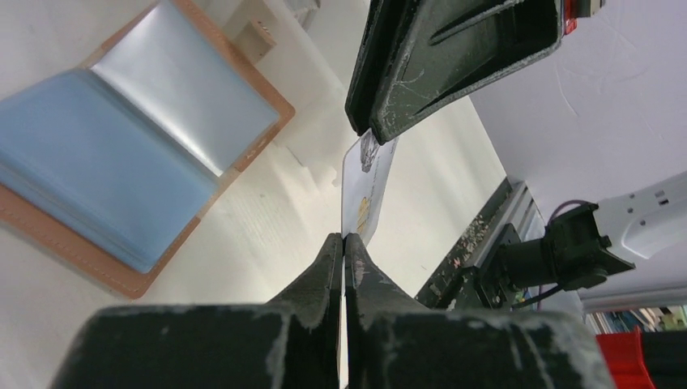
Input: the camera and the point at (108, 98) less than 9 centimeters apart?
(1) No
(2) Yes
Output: 1
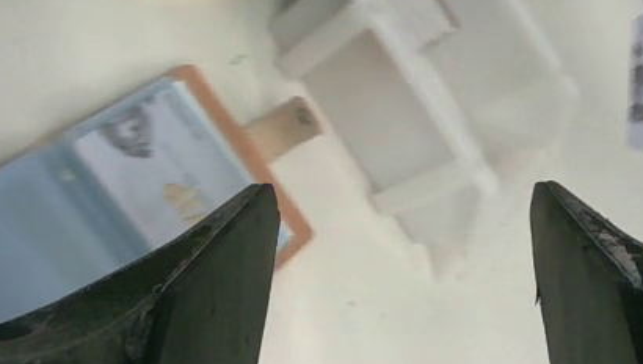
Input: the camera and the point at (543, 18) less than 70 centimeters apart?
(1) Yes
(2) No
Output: 1
